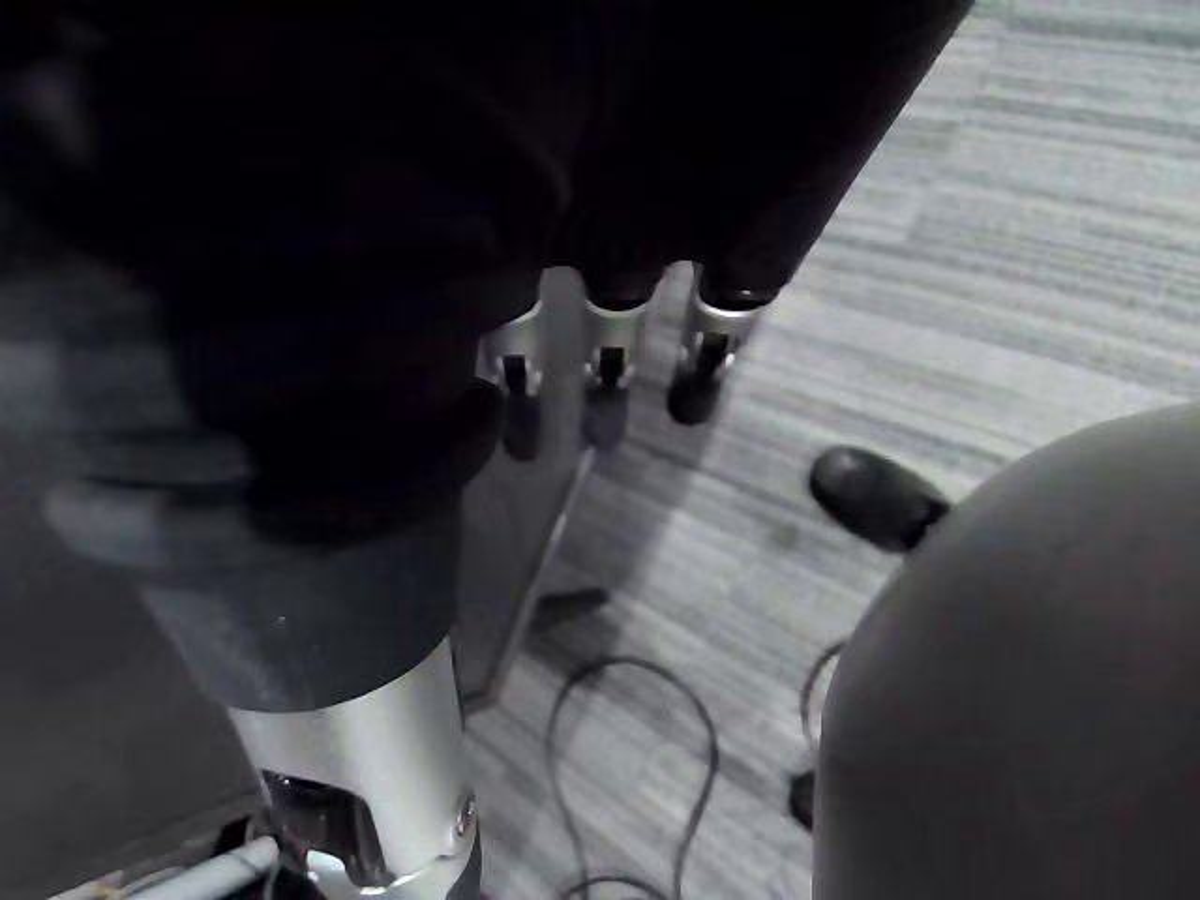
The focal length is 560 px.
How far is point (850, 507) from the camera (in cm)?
52.2
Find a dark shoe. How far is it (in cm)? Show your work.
Position in the image: (882, 501)
Opposite edges: (855, 535), (893, 464)
Size in the image = √((893 − 855)² + (535 − 464)²) = 81 px
Real size ≈ 7.3 cm
Distance = focal length × real size / size in the image = 560 × 7.3 / 81 = 50.5 cm
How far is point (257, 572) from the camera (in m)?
0.071
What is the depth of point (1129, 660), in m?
0.084
